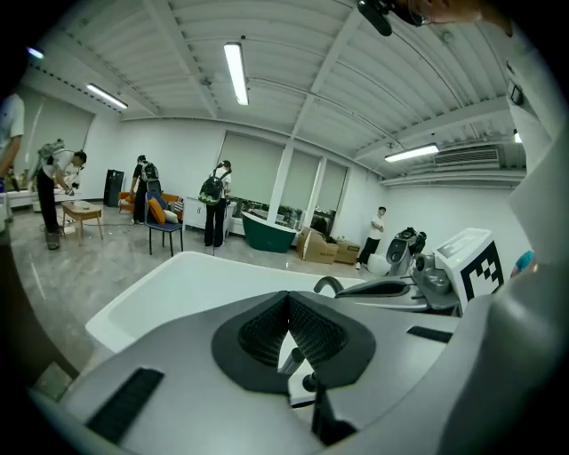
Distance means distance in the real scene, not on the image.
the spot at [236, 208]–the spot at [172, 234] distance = 1.61 meters
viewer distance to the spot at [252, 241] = 2.64 meters
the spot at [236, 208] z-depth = 3.27 meters
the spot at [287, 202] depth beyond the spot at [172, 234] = 1.29 meters
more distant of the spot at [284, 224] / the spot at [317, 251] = the spot at [284, 224]
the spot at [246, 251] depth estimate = 2.48 meters
